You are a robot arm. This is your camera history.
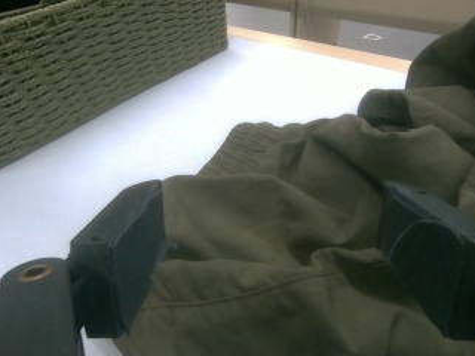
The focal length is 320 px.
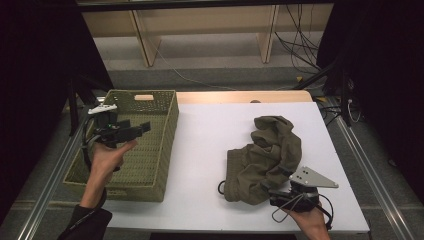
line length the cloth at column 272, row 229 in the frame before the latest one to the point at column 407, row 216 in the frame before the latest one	10.8 cm.
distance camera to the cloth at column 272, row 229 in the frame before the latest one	18.6 cm.
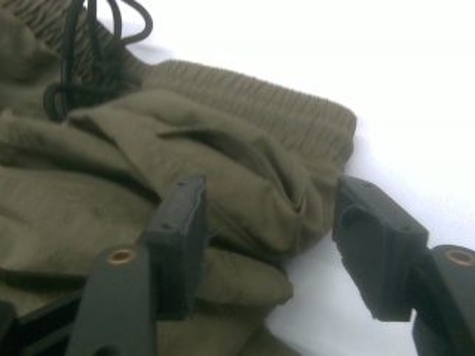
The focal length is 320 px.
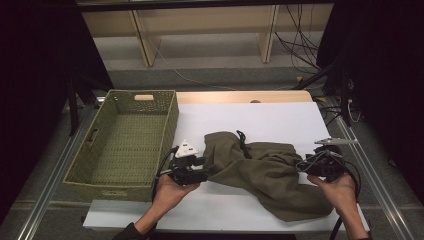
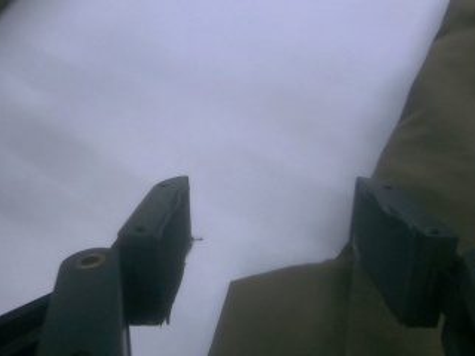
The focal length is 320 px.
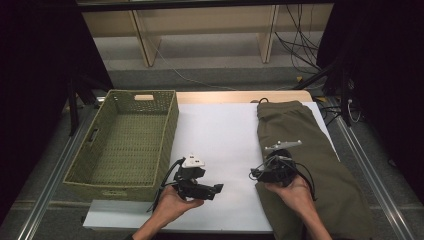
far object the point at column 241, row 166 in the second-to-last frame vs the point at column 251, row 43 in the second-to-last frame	The point at column 251, row 43 in the second-to-last frame.
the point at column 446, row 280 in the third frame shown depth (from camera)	6.0 cm.
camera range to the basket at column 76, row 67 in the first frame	34.3 cm.
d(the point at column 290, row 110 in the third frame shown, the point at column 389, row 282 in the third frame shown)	14.2 cm.
